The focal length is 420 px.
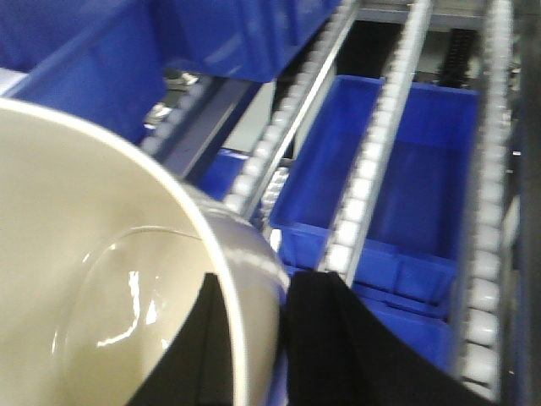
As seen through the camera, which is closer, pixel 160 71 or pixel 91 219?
pixel 91 219

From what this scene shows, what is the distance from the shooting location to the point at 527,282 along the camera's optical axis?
0.43m

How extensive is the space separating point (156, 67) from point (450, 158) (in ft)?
2.41

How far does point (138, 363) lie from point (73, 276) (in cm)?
4.4

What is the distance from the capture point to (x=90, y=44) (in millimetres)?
513

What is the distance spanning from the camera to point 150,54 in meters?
0.63

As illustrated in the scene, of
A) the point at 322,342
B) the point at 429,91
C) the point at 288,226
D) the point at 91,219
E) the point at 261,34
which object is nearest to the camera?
the point at 322,342

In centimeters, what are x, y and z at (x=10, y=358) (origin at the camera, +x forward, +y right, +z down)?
(15.1, -9.3, 6.0)

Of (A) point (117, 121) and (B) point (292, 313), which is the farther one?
(A) point (117, 121)

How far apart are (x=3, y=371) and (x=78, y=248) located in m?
0.05

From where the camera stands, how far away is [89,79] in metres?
0.53

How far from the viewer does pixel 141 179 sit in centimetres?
13.2

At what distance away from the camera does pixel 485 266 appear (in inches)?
17.07

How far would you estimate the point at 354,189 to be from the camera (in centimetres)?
52.6

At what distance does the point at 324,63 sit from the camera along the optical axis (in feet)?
2.45

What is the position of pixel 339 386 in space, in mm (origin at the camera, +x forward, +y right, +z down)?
(75, 12, 35)

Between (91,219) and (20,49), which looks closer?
(91,219)

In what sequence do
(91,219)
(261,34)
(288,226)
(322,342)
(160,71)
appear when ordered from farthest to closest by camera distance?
(288,226), (160,71), (261,34), (91,219), (322,342)

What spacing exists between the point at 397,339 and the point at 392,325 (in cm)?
80.5

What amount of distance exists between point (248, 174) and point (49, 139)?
17.55 inches

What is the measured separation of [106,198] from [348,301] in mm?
97

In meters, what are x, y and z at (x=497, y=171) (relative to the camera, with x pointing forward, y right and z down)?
(0.522, 0.278, -0.023)

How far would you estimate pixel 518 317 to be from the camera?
403 mm
